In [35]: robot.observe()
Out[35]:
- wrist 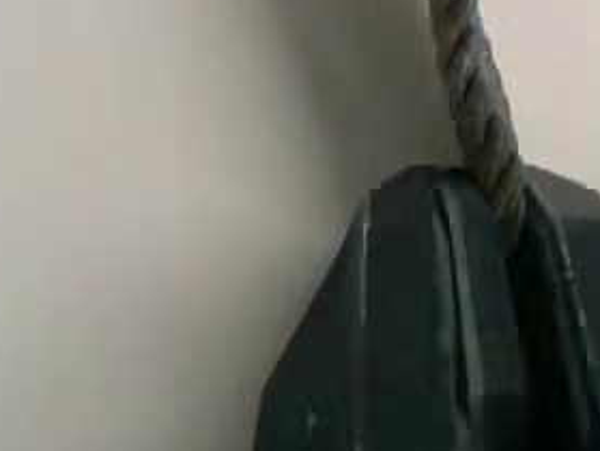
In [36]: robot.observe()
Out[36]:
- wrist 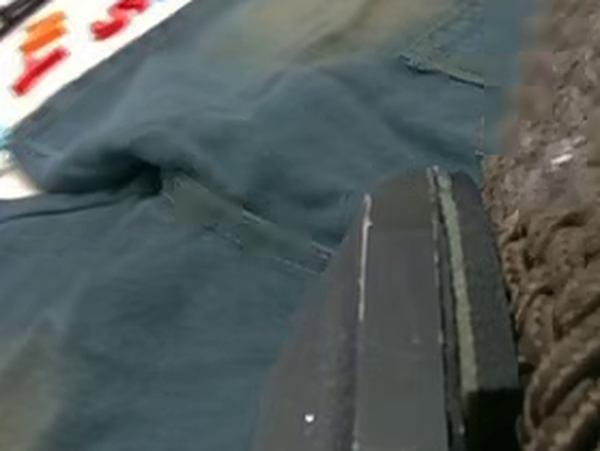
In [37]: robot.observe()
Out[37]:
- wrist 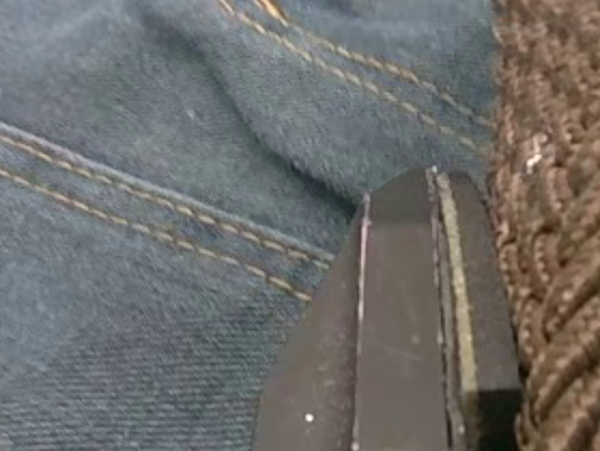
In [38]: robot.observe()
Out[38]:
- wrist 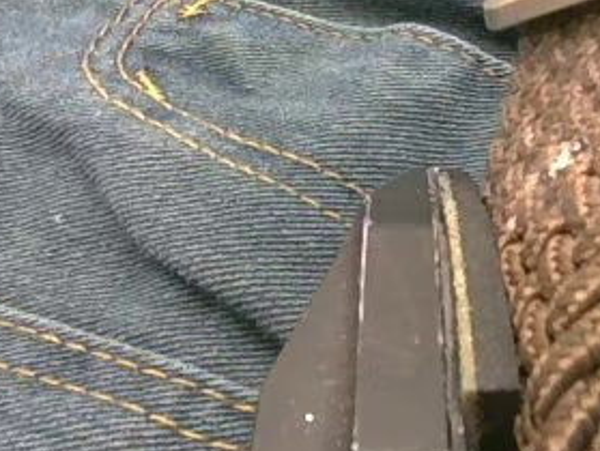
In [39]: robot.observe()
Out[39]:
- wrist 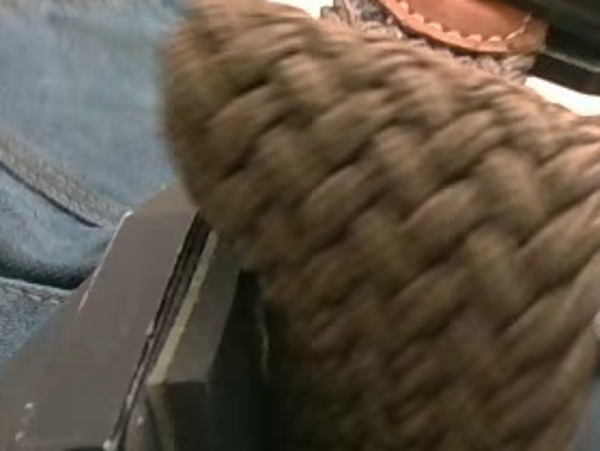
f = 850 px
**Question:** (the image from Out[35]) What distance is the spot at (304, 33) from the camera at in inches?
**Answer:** 4.4 in

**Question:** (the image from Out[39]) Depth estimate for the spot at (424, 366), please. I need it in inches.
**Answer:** 2.5 in

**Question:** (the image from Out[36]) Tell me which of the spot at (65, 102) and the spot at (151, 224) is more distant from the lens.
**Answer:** The spot at (65, 102)

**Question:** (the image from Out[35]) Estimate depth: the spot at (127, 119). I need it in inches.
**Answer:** 4.1 in

